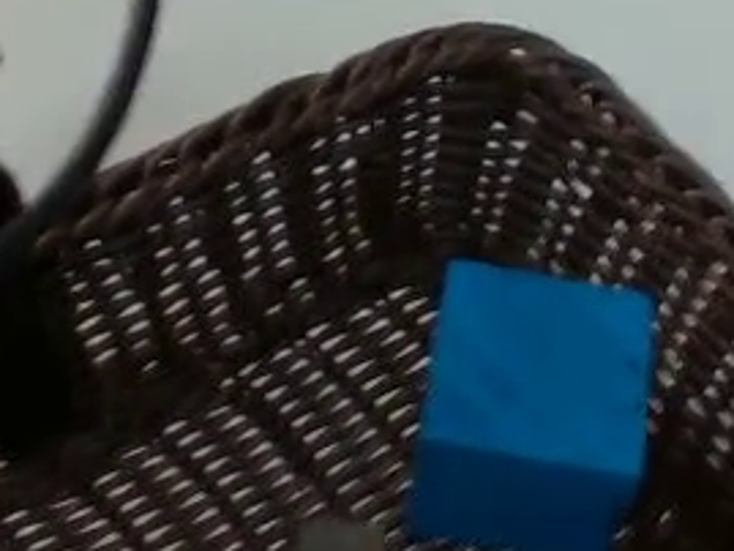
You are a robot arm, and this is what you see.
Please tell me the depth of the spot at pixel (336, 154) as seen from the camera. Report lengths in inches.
Approx. 19.8 in
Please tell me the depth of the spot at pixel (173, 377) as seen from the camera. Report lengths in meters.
Approx. 0.518 m
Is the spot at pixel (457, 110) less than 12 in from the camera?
No
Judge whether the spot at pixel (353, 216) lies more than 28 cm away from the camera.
Yes
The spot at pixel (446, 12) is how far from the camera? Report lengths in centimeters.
Approx. 68.3 cm
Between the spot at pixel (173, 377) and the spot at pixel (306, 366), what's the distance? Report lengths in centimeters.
Approx. 4.4 cm
